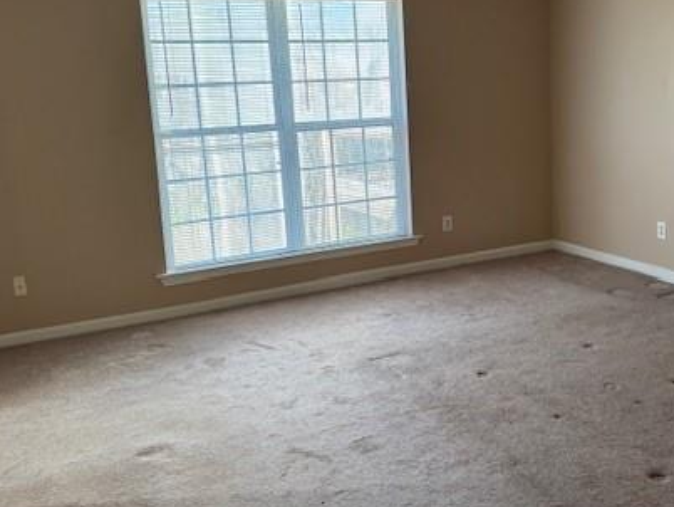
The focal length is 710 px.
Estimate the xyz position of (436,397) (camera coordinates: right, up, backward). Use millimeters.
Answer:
(459, -651, -3244)

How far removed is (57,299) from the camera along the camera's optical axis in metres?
4.44

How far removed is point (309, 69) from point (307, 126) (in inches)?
15.2

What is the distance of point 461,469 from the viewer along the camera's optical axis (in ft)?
8.67

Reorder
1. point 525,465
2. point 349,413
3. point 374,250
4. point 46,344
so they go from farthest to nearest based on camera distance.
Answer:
point 374,250
point 46,344
point 349,413
point 525,465

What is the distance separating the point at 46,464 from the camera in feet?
9.84

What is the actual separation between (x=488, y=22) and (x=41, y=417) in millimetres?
3917

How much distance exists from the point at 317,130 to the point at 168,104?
1002 millimetres

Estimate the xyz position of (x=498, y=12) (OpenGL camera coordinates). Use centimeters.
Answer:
(123, 184, -519)

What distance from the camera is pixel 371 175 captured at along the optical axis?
5149 mm

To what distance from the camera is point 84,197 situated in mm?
4384

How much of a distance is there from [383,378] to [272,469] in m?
0.88

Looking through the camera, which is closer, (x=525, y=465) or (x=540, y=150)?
(x=525, y=465)

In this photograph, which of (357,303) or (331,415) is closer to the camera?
(331,415)

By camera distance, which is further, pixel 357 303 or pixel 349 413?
pixel 357 303

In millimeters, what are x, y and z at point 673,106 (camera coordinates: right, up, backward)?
(2237, 974, -4453)

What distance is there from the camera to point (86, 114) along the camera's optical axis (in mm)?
4306

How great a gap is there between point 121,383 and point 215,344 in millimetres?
587

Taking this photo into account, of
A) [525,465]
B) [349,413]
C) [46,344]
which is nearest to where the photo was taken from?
[525,465]

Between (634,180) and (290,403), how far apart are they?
3.05m

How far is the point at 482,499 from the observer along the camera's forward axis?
2443mm

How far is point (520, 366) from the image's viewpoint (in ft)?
11.5

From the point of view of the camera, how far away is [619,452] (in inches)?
104
